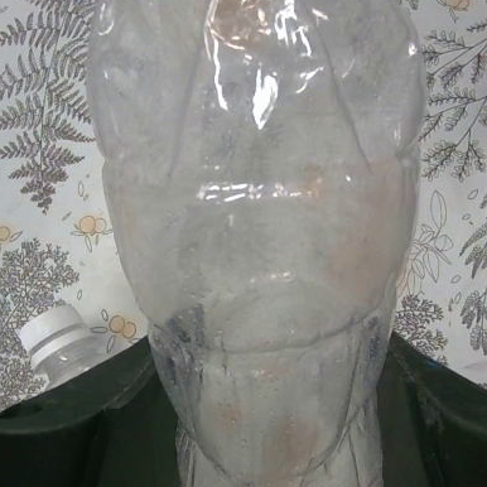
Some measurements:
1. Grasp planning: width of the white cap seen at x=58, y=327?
About 0.020 metres across.
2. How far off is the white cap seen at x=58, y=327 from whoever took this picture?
Roughly 0.239 metres.
